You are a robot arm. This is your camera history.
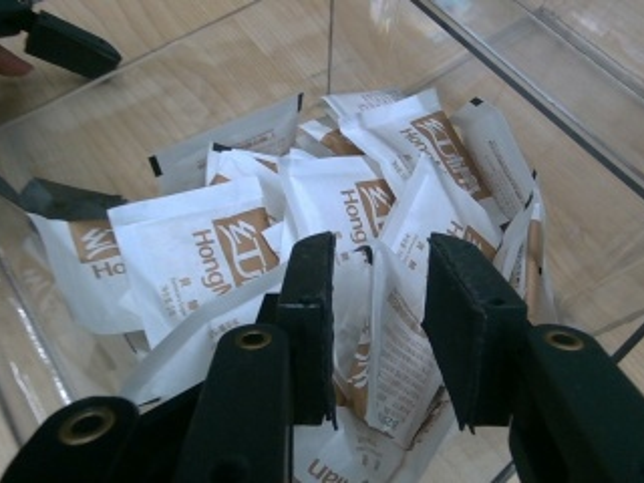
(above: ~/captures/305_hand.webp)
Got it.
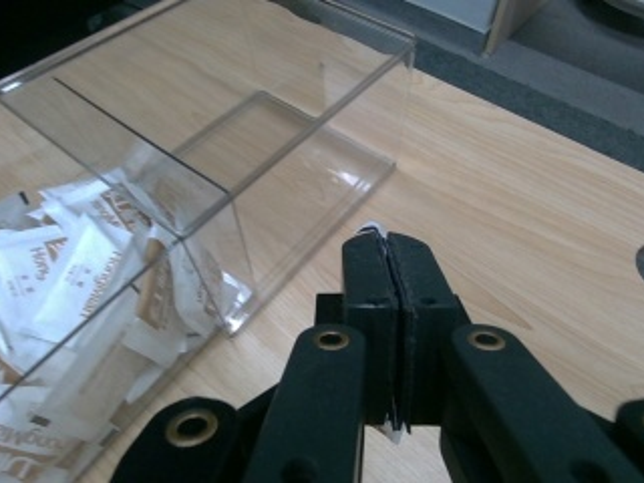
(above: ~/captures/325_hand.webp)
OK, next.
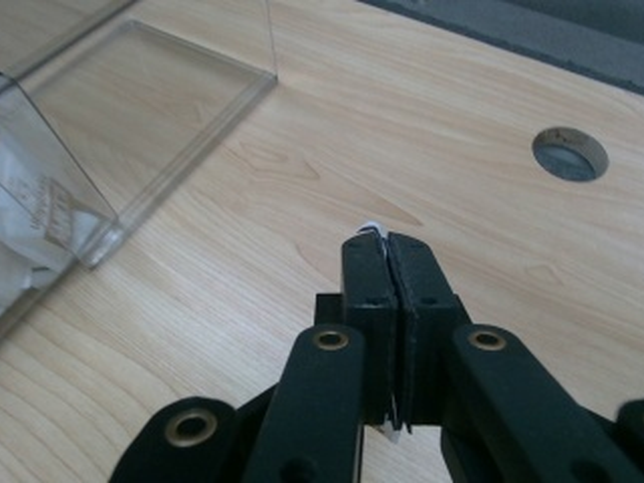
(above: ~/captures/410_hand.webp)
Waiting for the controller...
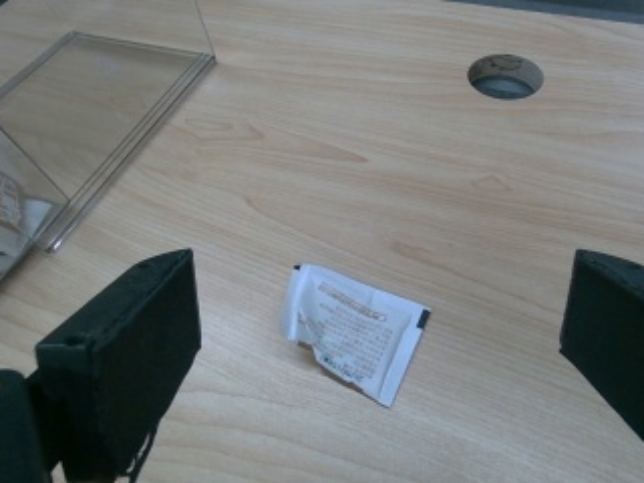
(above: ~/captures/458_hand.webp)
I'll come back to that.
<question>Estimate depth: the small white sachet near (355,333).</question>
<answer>approx. 197 millimetres</answer>
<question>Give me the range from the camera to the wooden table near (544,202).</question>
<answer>approx. 231 millimetres</answer>
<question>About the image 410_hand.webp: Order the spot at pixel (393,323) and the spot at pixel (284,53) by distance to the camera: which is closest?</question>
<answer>the spot at pixel (393,323)</answer>
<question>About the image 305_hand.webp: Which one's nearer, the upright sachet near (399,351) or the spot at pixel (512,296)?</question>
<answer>the spot at pixel (512,296)</answer>
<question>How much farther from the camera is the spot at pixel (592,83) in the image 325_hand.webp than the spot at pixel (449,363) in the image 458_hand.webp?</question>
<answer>1172 millimetres</answer>
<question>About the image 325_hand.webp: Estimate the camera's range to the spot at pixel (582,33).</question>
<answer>approx. 1524 millimetres</answer>
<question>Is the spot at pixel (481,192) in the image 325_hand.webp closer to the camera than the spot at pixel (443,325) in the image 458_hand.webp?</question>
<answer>nope</answer>
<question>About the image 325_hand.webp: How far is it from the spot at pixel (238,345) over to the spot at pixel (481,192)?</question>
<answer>approx. 214 millimetres</answer>
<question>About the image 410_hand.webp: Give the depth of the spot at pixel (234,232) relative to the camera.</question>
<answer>approx. 261 millimetres</answer>
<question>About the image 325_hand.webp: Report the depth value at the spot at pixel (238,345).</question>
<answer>approx. 272 millimetres</answer>
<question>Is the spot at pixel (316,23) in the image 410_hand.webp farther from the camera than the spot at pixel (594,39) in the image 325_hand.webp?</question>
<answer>nope</answer>
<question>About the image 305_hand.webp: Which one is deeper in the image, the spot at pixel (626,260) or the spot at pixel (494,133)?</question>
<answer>the spot at pixel (626,260)</answer>
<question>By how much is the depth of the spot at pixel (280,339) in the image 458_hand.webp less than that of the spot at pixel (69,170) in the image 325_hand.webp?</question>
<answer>79 millimetres</answer>
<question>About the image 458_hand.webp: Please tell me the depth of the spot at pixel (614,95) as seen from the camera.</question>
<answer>approx. 268 millimetres</answer>
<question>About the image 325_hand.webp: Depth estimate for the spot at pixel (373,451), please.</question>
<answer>approx. 235 millimetres</answer>
